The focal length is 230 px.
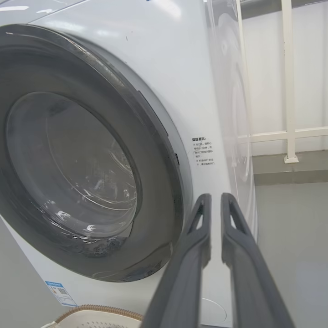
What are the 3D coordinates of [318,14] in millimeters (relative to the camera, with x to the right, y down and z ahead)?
(584, -580, 742)

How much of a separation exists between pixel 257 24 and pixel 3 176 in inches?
38.12

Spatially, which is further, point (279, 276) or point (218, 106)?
point (279, 276)

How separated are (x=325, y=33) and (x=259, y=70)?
284 mm

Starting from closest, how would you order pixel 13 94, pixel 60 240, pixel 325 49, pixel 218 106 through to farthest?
pixel 218 106 < pixel 13 94 < pixel 60 240 < pixel 325 49

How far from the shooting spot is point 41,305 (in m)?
0.738

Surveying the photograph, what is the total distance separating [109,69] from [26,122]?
24.7 cm

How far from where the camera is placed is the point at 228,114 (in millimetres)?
339

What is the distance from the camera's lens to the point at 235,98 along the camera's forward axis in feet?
1.335

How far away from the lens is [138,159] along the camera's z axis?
330mm

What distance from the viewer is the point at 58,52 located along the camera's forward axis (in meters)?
0.304

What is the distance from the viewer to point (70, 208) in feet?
1.673

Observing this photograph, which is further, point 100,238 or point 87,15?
point 100,238

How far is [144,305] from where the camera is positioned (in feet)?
1.731

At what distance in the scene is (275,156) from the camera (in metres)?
1.066

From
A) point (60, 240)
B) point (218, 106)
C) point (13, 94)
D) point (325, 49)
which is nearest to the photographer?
point (218, 106)

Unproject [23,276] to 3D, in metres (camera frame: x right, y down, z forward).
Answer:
(-0.501, 0.408, 0.895)

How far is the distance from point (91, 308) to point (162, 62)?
519 millimetres

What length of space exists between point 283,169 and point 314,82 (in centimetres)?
40.3

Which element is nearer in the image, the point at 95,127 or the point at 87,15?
the point at 87,15

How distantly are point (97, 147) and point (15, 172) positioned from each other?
192 millimetres

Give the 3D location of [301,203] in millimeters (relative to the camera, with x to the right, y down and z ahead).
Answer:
(546, 157, 807)

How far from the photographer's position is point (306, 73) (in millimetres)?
843
